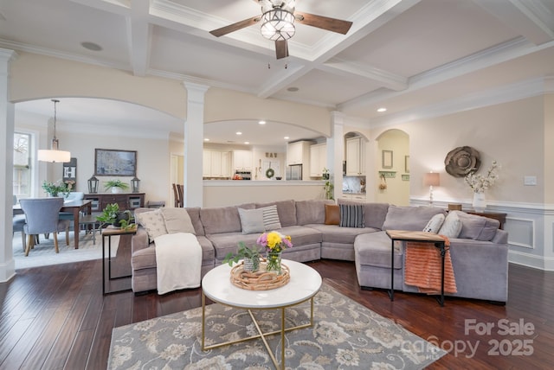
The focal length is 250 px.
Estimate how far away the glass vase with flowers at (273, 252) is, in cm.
197.4
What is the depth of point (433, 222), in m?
3.014
